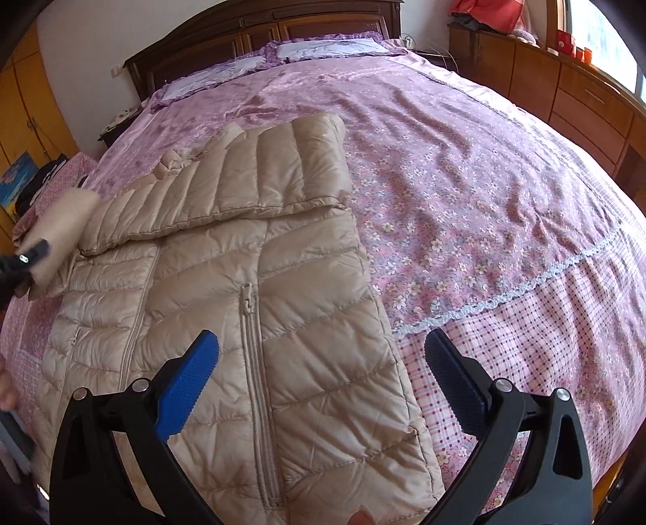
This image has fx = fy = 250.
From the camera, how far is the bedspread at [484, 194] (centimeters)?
about 23.7 centimeters

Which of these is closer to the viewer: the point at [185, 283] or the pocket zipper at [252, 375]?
the pocket zipper at [252, 375]

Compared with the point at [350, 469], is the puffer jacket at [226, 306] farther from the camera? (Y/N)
Y

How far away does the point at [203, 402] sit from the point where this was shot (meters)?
about 0.129 meters

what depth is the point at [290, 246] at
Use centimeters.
about 19.3 centimeters

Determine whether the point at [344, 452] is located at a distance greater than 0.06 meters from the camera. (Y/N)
Y

